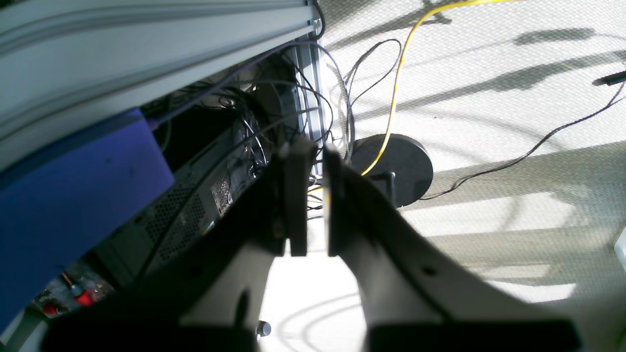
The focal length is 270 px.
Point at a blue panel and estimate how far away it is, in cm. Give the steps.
Position in the image: (63, 195)
Edge pixels: (19, 163), (92, 247)
Size in the image = √((92 − 19)² + (247 − 163)²) = 111 px
Physical size ≈ 4.5 cm
Distance from the camera = focal length × physical size / size in the image = 270 × 4.5 / 111 = 10.9 cm
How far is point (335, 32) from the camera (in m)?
0.565
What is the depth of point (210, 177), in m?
0.525
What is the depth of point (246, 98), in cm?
67.2
